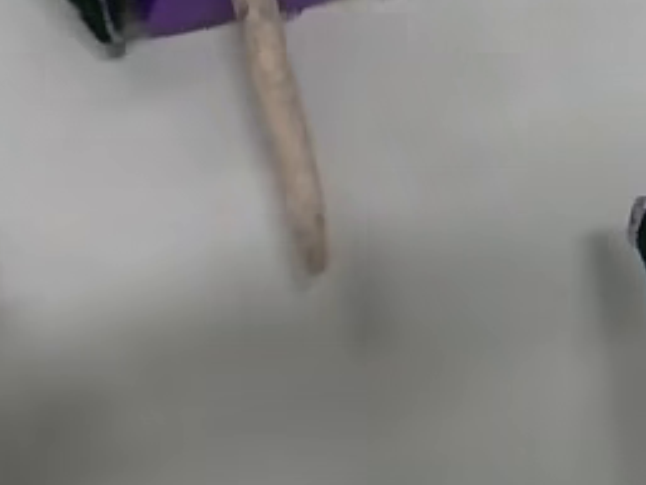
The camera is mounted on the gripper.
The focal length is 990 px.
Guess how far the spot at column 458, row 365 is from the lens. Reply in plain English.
Roughly 4.4 inches.
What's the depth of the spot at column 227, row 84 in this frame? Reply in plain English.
4.6 inches, roughly.
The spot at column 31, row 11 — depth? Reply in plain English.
Estimated at 4.5 inches.
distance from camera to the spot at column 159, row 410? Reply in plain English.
Looks like 4.3 inches.
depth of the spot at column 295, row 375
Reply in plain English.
About 4.4 inches from the camera.
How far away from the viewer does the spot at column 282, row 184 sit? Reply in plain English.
The spot at column 282, row 184 sits about 4.2 inches away.
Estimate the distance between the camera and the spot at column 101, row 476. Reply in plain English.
Roughly 4.2 inches from the viewpoint.
